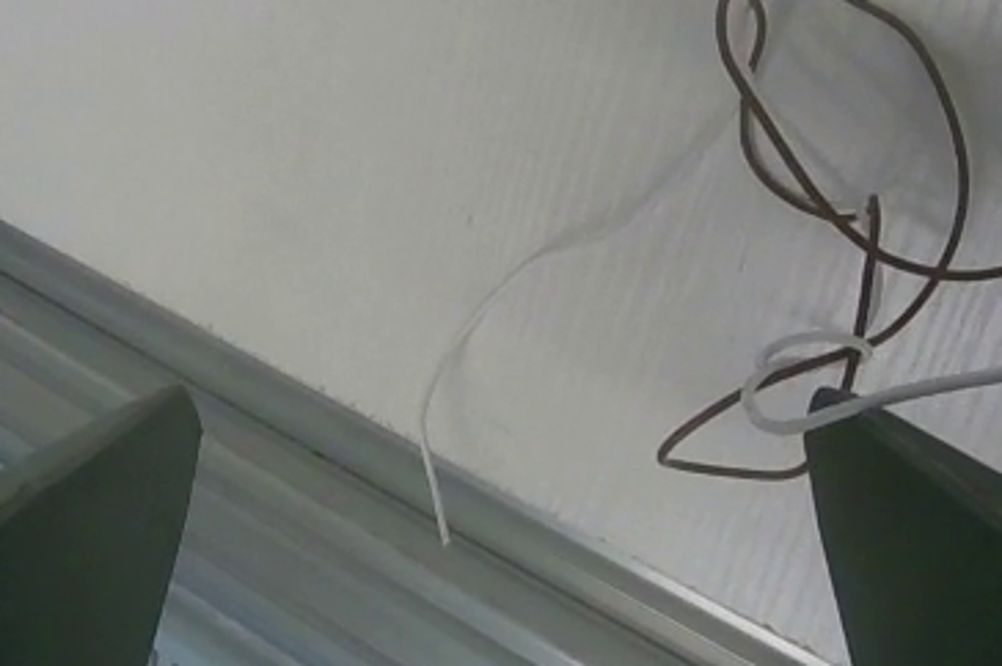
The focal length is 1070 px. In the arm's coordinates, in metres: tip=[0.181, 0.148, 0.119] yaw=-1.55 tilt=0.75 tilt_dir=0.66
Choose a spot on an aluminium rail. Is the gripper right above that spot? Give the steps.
Aluminium rail: pixel (306, 452)
Where the gripper would land: (757, 238)
Gap right in the picture ≈ -0.140 m
Gap up in the picture ≈ -0.087 m
Picture right, in the arm's axes = (cos(yaw), sin(yaw)) = (cos(-1.55), sin(-1.55)) = (0.021, -1.000)
Picture up, in the arm's axes = (-sin(yaw), cos(yaw)) = (1.000, 0.021)
Move = gap right × picture right + gap up × picture up = -0.140 × (0.021, -1.000) + (-0.087) × (1.000, 0.021) = (-0.090, 0.138) m
New position = tip + move = (0.181, 0.148) + (-0.090, 0.138) = (0.091, 0.286) m
Distance to move = √((-0.090)² + 0.138²) = 0.165 m
Lined up (within 0.02 m)? 0.165 ≥ 0.02, so no
